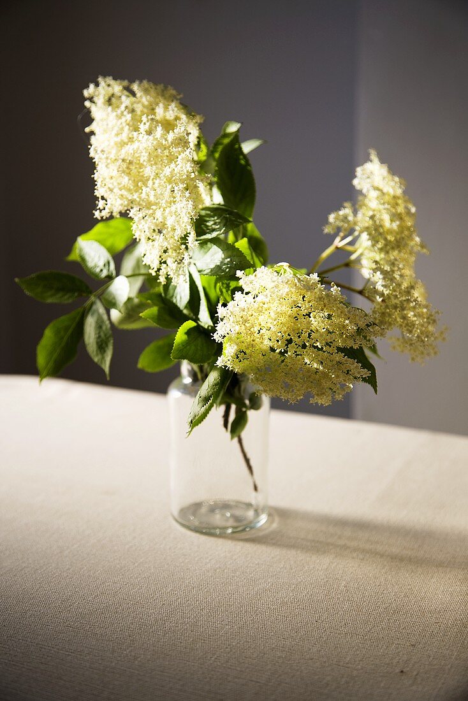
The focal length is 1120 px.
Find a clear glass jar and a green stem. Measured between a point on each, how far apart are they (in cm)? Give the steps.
Clear glass jar: at (217, 464), depth: about 96.2 cm
Green stem: at (247, 462), depth: about 96.2 cm
Difference across the image: about 2.6 cm
Depth difference = 96.2 - 96.2 = 0.0 cm
Total distance = sqrt(difference across the image^2 + depth difference^2) = sqrt(2.6^2 + 0.0^2) = 2.6 cm
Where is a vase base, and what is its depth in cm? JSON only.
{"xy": [221, 517], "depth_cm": 96.9}
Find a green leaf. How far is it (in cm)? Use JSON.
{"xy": [235, 177], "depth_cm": 90.8}
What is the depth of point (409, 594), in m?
0.857
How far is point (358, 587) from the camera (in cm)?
86.7
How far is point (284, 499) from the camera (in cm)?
102.4
